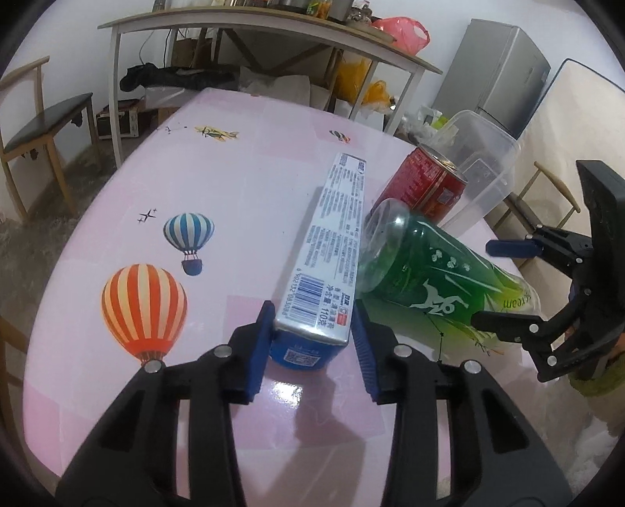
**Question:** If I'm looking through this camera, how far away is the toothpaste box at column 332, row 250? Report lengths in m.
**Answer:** Somewhere near 0.144 m.

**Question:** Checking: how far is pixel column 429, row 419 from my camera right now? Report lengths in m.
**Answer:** Pixel column 429, row 419 sits about 0.047 m away.

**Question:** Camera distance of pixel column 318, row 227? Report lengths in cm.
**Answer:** The camera is 15.5 cm from pixel column 318, row 227.

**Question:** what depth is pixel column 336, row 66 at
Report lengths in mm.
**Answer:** Around 1297 mm.

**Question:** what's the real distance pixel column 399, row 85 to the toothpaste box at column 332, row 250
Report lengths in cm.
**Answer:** 228.3 cm

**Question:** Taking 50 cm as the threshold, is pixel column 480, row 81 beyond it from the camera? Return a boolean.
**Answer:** True

